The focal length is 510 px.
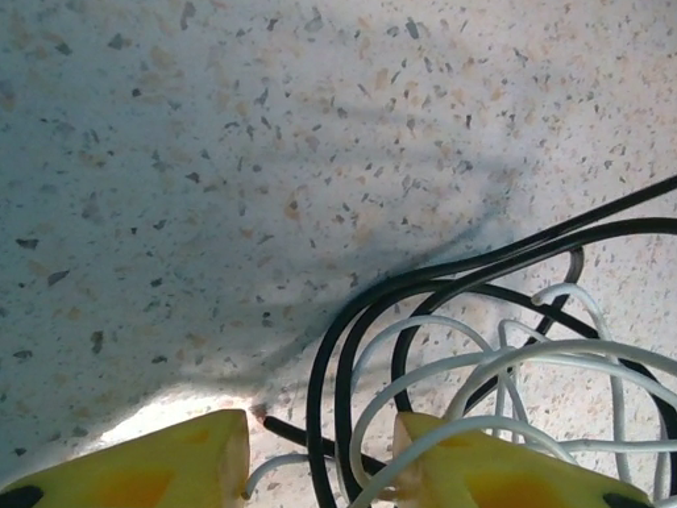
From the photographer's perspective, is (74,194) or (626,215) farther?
(626,215)

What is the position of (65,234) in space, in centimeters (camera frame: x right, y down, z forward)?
(-4.7, -0.3, 8.6)

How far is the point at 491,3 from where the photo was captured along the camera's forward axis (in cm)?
13.3

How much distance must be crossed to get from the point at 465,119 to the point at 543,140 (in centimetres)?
3.5

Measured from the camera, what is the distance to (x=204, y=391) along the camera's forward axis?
107mm

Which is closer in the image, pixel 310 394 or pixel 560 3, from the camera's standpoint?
pixel 310 394

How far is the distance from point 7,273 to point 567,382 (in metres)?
0.181

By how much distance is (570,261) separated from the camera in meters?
0.176

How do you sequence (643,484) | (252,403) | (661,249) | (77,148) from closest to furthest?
(77,148) < (252,403) < (661,249) < (643,484)

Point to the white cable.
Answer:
(424, 320)

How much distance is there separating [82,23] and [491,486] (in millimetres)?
95

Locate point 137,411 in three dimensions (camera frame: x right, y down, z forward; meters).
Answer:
(-0.040, 0.031, 0.100)

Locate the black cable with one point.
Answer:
[315, 402]

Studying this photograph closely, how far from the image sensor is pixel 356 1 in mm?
110

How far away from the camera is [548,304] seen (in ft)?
0.551

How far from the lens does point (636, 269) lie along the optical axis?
204mm

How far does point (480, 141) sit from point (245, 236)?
0.237ft

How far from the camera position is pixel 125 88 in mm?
87

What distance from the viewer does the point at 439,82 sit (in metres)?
0.128
